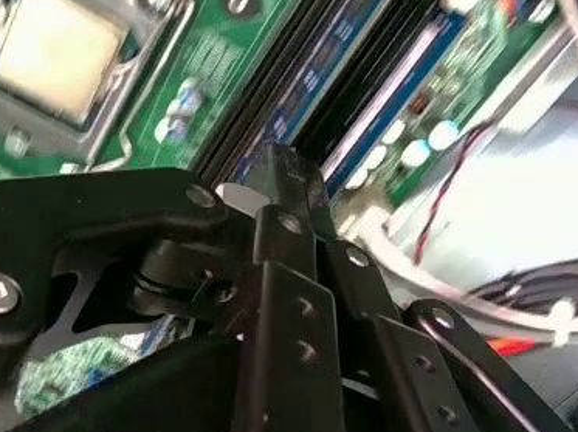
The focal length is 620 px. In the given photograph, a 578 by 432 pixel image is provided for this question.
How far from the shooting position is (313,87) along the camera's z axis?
0.521 ft

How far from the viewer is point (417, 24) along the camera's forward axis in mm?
164

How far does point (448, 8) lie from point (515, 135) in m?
0.075

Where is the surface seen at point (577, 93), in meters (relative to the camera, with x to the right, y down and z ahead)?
(0.093, -0.040, 0.208)

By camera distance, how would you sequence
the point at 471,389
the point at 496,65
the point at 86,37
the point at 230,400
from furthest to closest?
the point at 496,65
the point at 86,37
the point at 471,389
the point at 230,400

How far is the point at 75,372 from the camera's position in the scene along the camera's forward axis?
9.35 inches

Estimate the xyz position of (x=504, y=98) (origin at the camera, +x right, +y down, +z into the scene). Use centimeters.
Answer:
(6.8, -3.7, 20.2)

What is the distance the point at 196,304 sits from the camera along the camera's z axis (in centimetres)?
11.5

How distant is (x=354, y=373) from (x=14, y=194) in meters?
0.062

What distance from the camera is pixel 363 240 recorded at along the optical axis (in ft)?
0.616

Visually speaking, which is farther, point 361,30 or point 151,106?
point 151,106

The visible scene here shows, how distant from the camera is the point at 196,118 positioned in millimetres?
190

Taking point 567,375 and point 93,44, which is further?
point 567,375

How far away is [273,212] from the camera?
128mm

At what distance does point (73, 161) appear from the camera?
194 mm

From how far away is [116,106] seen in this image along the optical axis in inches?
7.08

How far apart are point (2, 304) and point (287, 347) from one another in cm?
3.8

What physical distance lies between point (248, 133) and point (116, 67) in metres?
0.044

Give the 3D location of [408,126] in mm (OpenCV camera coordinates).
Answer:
(36, -27, 191)

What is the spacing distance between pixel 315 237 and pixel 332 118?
0.059m

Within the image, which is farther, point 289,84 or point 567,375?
point 567,375

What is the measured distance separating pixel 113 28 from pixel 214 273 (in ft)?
0.291

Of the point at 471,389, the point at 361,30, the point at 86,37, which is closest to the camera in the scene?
the point at 471,389
